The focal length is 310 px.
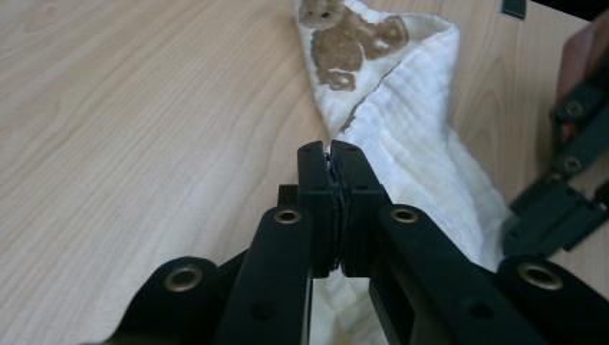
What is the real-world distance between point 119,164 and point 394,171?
147 mm

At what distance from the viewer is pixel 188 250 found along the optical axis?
0.485ft

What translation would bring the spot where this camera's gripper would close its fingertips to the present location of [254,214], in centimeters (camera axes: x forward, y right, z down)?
(4.8, -3.5, 2.0)

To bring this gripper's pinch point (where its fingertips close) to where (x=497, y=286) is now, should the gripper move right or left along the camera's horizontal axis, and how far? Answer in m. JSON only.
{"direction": "right", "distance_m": 0.027}

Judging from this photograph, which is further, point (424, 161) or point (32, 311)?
point (424, 161)

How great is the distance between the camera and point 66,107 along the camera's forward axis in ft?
0.59

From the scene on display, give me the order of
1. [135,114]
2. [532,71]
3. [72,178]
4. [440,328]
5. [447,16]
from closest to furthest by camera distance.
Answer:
[440,328]
[72,178]
[135,114]
[532,71]
[447,16]

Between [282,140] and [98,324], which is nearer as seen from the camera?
[98,324]

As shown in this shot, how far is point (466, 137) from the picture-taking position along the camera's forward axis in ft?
0.65

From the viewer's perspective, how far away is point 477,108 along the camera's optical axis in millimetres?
212

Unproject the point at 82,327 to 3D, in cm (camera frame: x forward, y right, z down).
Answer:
(12.8, -9.2, 6.4)

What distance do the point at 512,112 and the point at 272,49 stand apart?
173 millimetres

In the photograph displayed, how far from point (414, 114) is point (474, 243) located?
0.250 ft

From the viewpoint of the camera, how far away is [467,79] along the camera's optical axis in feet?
0.74

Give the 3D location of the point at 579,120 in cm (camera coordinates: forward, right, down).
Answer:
(12.6, 11.2, -2.1)

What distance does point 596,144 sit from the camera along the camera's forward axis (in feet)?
0.40

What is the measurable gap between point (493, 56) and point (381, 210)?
0.757ft

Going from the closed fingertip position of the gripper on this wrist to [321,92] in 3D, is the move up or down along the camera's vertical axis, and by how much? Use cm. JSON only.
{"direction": "up", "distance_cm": 5.2}

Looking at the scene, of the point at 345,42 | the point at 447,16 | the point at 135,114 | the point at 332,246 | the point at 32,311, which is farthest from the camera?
the point at 447,16

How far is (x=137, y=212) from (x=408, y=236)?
0.448 ft

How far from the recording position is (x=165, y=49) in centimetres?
20.9

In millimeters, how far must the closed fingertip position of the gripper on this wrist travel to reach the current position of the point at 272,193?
62

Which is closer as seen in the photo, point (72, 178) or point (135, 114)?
point (72, 178)

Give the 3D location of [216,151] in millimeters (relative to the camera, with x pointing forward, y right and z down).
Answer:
(175, -50, -12)

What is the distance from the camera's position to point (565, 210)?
133 millimetres

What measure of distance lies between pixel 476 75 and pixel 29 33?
30.8cm

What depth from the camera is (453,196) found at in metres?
0.17
